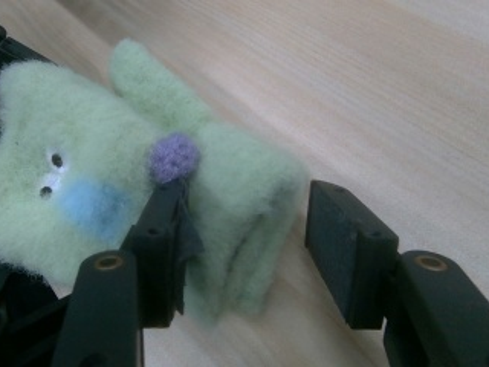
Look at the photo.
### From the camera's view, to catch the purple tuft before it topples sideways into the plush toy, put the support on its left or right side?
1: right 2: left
2

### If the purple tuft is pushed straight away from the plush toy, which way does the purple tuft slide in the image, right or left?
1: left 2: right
2

